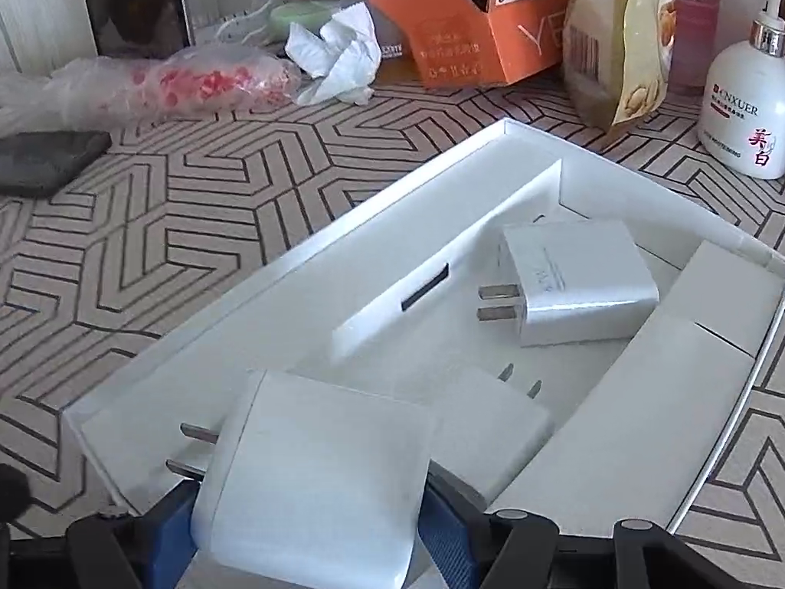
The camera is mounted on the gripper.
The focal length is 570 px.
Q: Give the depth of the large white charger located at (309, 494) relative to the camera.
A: roughly 12 cm
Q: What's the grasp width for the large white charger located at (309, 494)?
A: roughly 5 cm
